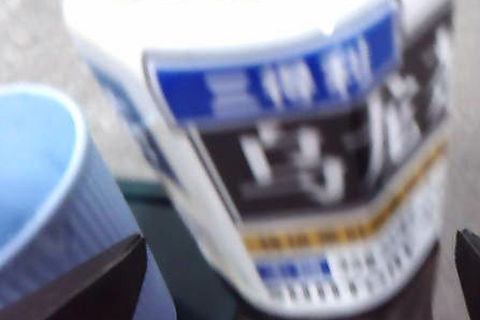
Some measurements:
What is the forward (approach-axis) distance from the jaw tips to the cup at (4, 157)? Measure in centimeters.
Roughly 5.3 centimeters.
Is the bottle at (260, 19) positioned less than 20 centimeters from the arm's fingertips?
yep
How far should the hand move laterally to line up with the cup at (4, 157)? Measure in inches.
Looks like 4.1 inches left.
